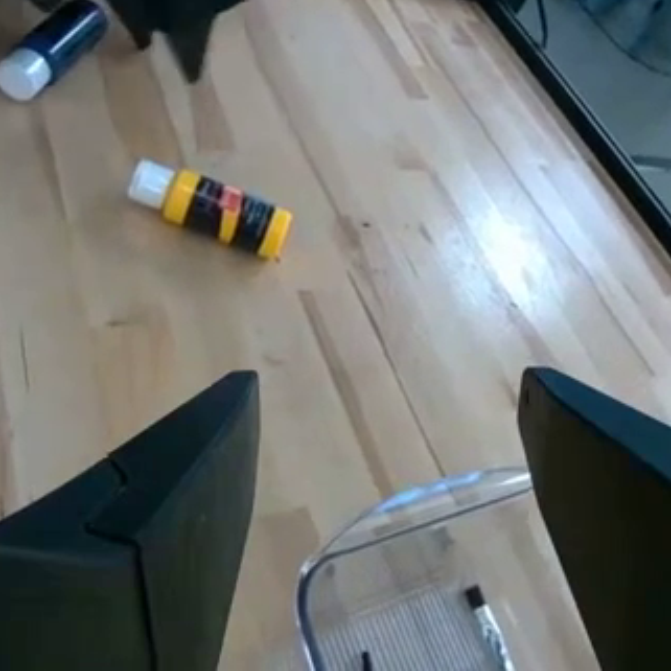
Question: If you swept your gaze across the photo from one side edge to the other, which edge, left or right, should you start from to reach the white cap at (21, 74) as late as possible?
Answer: right

Question: If I put my fingers on the right side of the yellow bottle at (203, 203), from the camera's view, are they between the yellow bottle at (203, 203) and the white cap at (21, 74)?
Answer: no

Question: Of the two upright gridlines in a rule-of-thirds overlay, which one, right or left, is closer to the yellow bottle at (203, 203)?
Answer: left

